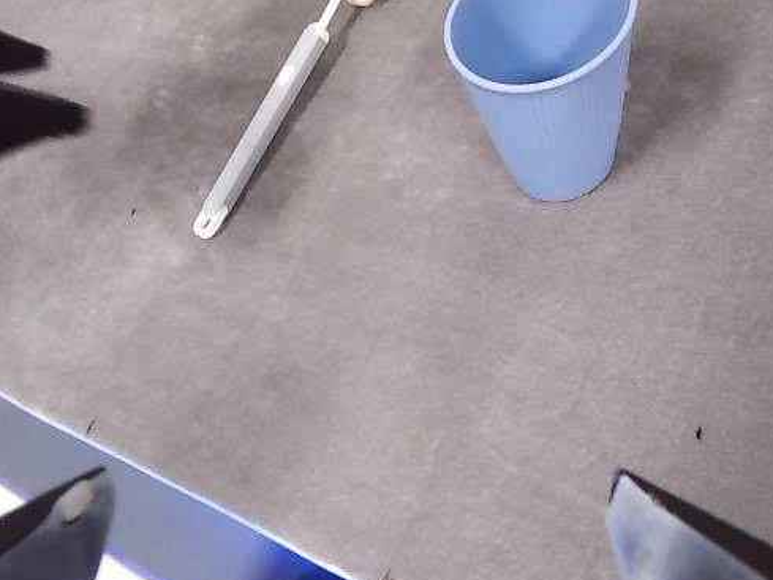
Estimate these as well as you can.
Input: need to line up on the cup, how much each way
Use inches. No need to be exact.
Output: 3 in right and 3 in up should do it.
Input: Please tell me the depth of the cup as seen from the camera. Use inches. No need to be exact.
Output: About 14 in from the camera.
